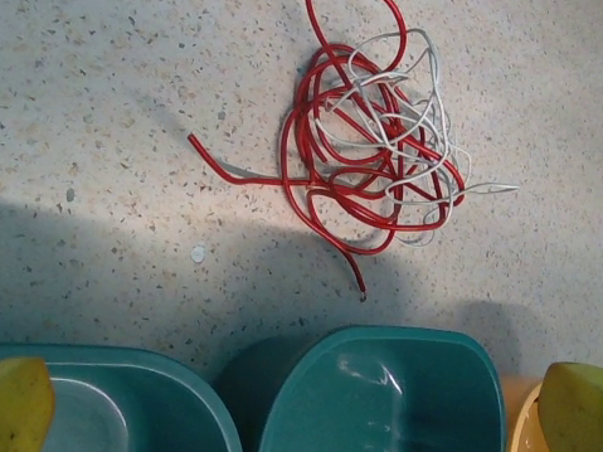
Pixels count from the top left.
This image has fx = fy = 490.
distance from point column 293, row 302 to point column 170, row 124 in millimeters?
114
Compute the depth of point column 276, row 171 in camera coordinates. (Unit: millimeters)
267
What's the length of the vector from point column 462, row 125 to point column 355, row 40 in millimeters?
124
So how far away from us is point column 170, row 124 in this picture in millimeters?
229
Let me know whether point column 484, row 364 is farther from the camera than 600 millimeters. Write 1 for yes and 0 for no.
0
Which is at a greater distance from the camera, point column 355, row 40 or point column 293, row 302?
point column 355, row 40
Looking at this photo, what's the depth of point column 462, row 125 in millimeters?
387
